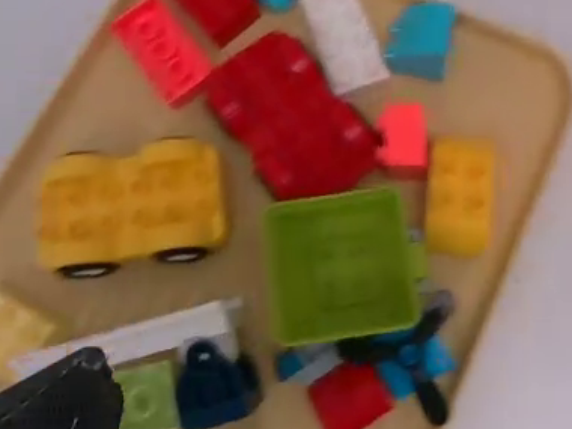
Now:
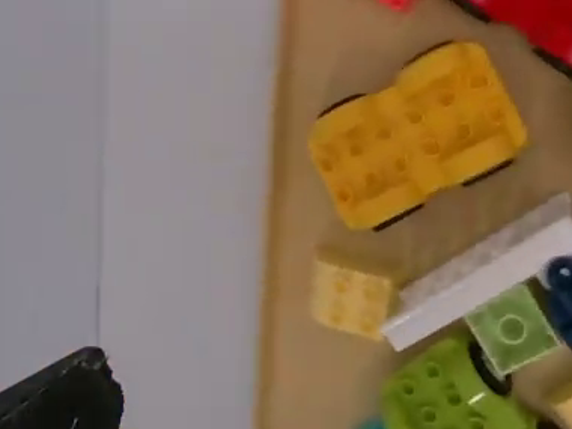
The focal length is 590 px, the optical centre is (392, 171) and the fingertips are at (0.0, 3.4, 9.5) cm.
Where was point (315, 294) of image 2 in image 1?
out of view
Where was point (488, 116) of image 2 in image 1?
[197, 206]
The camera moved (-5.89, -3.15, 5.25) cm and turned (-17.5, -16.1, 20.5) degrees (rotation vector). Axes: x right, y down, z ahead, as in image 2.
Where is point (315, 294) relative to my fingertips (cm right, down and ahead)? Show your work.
Same point in image 1: out of view, so can't triangulate
Depth: about 29.6 cm
Right of the camera = (x - centre x) * depth / focal length = (315 - 392) * 29.6 / 590 = -3.9 cm
Down from the camera = (y - centre y) * depth / focal length = (294 - 171) * 29.6 / 590 = 6.2 cm
Offset = (right, down, depth) - fingertips = (-3.9, 6.2, 29.6) - (0.0, 3.4, 9.5) = (-3.9, 2.8, 20.1) cm
Between the fingers? no
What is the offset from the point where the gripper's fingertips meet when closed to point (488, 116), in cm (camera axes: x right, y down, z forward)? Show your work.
Same point in image 1: (197, 206)
Lens distortion: small
With the camera's turn undone = (197, 206) rotated by (17.5, 16.1, -20.5) degrees = (357, 64)
Parallax in x = 357 - 488 = -131 px
Pixels from centre = 357 - 392 = -35 px
Depth = (focal length * move right - pixels from centre * move ahead) / parallax = (590 * (-5.89) - (-35) * 5.25) / (-131) = (-3475.1 - (-183.75)) / (-131) = -3291.35 / (-131) = 25.1 cm
Right of the camera = (x - centre x) * depth / focal length = (488 - 392) * 25.1 / 590 = 4.1 cm
Down from the camera = (y - centre y) * depth / focal length = (116 - 171) * 25.1 / 590 = -2.3 cm
Offset = (right, down, depth) - fingertips = (4.1, -2.3, 25.1) - (0.0, 3.4, 9.5) = (4.1, -5.7, 15.6) cm
Between the fingers? no
